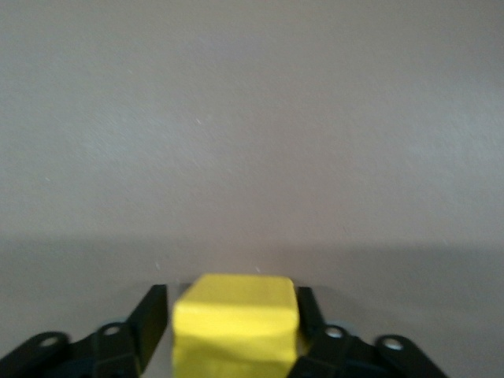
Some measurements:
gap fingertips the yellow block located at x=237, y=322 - 2 inches.
